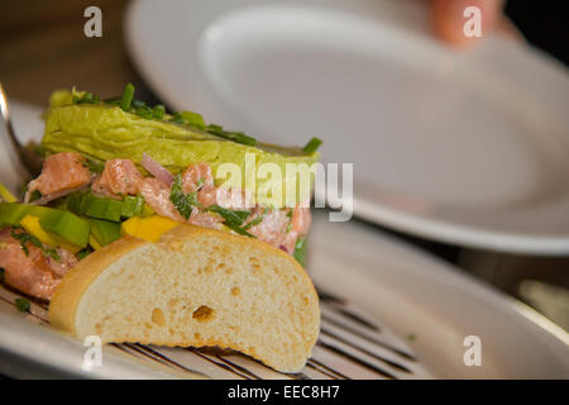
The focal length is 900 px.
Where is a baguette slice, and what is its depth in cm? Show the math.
Position in the image: (194, 296)
Endpoints: (60, 286), (318, 306)
Span in pixels = √((318 − 60)² + (306 − 286)²) = 259 px
Physical span ≈ 7.0 cm
Distance from the camera = focal length × physical span / span in pixels = 900 × 7.0 / 259 = 24.3 cm
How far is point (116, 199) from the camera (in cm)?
24.0
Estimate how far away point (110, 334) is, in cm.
23.6
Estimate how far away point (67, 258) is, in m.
0.245
